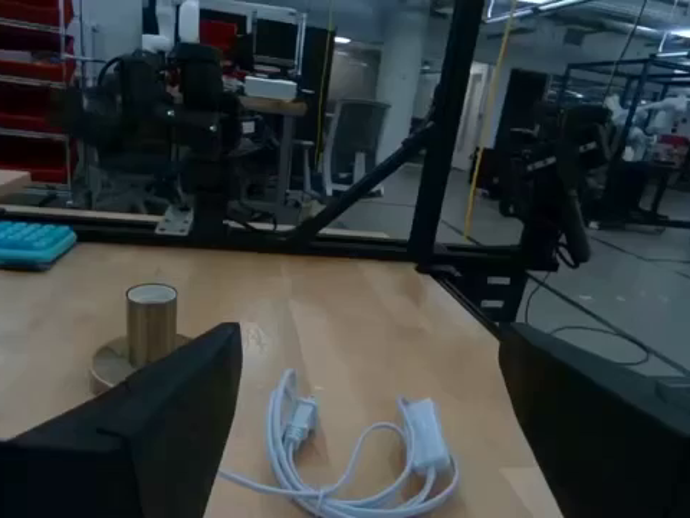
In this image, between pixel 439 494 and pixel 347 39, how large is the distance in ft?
16.263

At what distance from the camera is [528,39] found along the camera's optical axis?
4.965 meters

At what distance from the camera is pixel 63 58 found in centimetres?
284.6

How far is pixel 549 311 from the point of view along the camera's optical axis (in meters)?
2.974

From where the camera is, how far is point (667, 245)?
483.7 centimetres

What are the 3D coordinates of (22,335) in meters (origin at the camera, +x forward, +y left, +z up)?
(0.456, 0.327, -0.078)

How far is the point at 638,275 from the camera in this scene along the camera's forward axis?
12.715 feet

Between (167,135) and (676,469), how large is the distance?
1.961 ft

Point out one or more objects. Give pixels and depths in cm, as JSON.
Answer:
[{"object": "socket", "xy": [148, 331], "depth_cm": 39.6}]

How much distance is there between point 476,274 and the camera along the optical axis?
0.851 meters

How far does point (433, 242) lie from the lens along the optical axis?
0.820 m

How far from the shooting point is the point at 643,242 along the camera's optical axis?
483.9 cm

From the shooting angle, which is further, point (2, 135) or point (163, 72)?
point (2, 135)

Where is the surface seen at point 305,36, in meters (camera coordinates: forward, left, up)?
(3.893, 0.334, 1.862)

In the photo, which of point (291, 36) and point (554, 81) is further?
point (554, 81)

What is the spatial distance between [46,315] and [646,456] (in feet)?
1.888

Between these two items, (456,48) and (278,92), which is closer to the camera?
(456,48)

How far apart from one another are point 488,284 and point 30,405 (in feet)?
2.366
